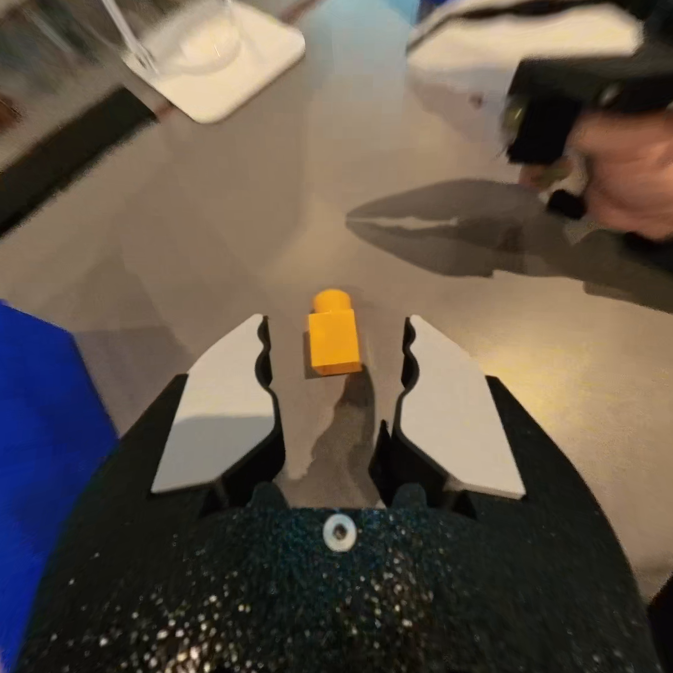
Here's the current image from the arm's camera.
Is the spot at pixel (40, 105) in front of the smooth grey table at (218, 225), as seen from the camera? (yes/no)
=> No.
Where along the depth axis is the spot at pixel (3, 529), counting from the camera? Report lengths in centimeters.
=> Depth: 11.9cm.
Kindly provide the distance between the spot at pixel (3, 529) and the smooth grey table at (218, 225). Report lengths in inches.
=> Best guess: 9.7in.
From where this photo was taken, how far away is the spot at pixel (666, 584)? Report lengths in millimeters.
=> I'd say 150mm.
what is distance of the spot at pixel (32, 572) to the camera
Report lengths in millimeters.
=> Around 117mm.
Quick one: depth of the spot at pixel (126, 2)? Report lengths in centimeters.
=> It's 184.1cm away.
